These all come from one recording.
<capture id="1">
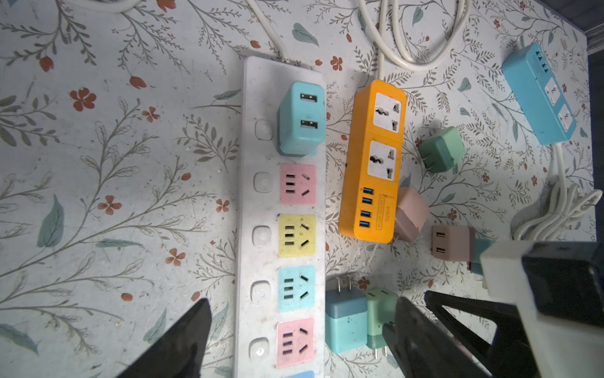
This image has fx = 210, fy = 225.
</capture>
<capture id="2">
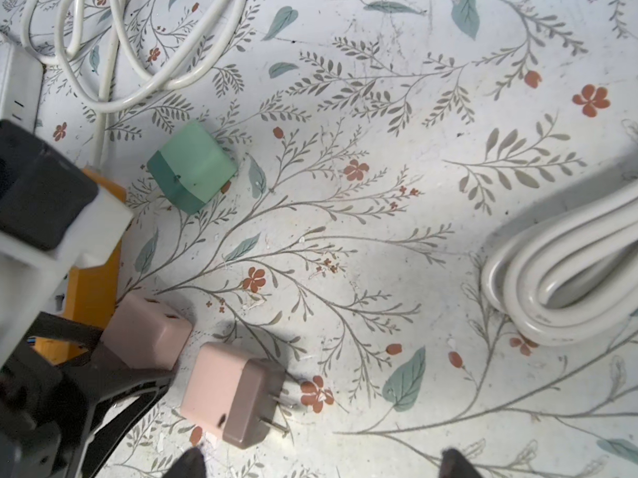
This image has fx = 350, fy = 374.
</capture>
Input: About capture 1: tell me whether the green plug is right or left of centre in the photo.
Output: Right.
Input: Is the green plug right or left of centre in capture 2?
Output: Left.
